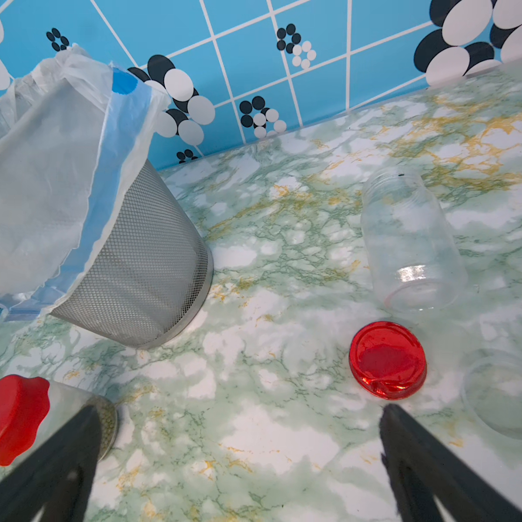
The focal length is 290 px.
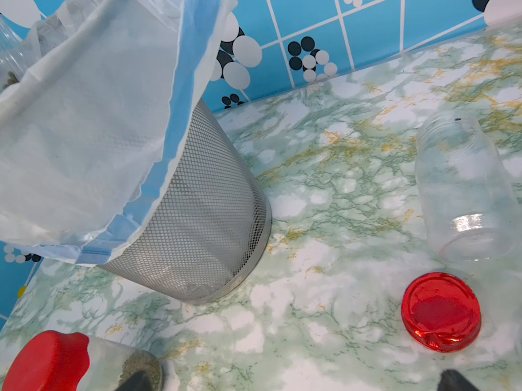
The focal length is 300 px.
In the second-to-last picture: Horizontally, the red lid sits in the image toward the left.
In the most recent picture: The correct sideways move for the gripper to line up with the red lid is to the left.
